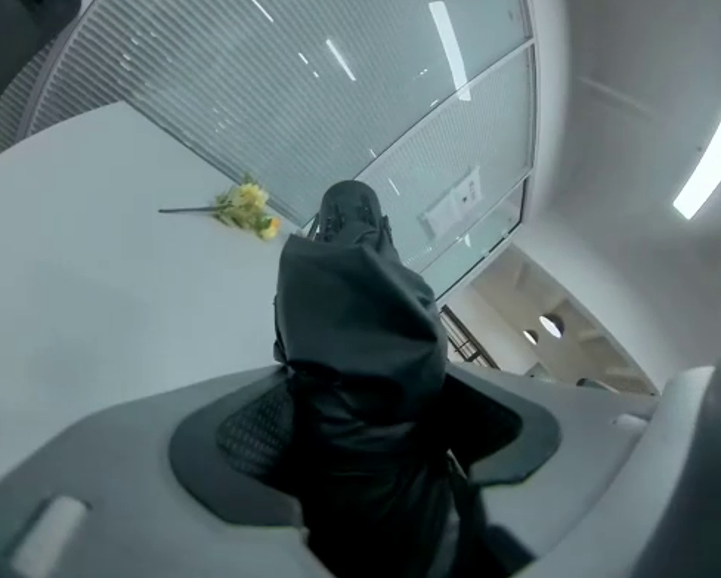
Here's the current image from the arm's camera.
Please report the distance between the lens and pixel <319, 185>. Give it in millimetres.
836
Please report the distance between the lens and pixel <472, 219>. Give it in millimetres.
1603
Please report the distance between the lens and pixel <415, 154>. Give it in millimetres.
917
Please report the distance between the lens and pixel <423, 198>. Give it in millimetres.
1176
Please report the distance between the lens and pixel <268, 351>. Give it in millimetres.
339
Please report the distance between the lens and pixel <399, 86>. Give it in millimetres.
635
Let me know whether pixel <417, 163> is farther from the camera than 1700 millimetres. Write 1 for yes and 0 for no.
0
